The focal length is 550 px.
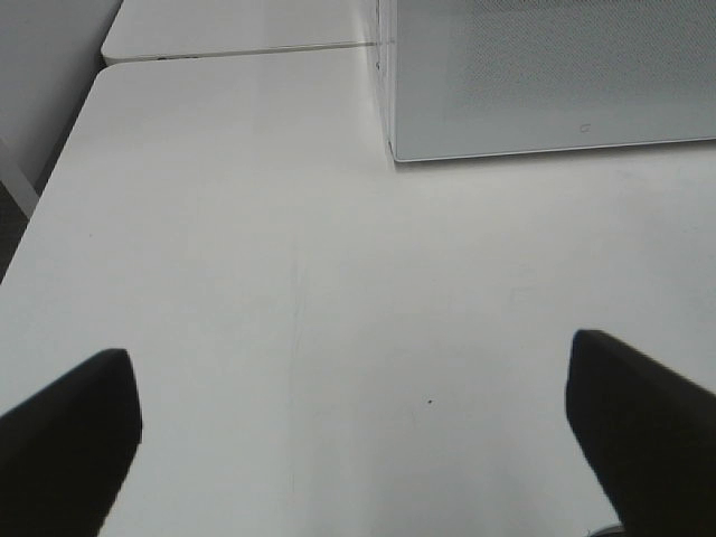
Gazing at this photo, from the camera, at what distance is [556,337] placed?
41.9 centimetres

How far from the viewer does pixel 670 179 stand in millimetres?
522

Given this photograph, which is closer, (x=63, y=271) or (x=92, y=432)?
(x=92, y=432)

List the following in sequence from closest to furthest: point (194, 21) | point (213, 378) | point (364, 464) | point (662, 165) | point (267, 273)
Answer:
point (364, 464) < point (213, 378) < point (267, 273) < point (662, 165) < point (194, 21)

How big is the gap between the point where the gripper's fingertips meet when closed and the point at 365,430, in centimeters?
27.7

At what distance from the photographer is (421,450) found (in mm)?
369

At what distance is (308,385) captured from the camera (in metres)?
0.404

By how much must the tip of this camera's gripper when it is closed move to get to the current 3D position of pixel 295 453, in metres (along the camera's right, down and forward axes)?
(-0.040, 0.109, 0.251)

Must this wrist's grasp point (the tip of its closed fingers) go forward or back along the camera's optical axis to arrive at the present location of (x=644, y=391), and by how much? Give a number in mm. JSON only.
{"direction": "back", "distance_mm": 27}

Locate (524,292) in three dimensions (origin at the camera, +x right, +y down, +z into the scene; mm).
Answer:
(136, 39, 447)

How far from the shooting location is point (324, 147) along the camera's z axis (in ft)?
1.911

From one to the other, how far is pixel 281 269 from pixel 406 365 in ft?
0.460

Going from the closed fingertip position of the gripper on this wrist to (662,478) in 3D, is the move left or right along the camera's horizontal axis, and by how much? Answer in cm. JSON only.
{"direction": "right", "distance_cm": 5.0}

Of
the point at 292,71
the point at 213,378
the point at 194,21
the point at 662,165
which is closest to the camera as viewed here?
the point at 213,378

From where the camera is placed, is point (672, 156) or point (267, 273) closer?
point (267, 273)

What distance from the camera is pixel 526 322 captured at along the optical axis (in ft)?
1.407

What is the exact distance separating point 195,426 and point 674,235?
41.8cm

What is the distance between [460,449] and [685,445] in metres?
0.304

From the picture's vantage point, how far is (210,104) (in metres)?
0.644

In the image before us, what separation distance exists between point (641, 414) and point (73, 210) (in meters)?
0.552

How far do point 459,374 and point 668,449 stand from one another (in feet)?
1.056

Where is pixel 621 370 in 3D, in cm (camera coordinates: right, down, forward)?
(4.8, 2.3, 10.0)

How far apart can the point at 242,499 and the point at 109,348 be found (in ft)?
0.543

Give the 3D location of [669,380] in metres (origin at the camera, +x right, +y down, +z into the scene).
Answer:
(0.053, 0.023, 0.095)

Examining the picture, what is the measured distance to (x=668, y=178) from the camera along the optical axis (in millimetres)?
523

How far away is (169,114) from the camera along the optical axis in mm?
636

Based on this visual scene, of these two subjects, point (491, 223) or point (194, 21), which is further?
point (194, 21)
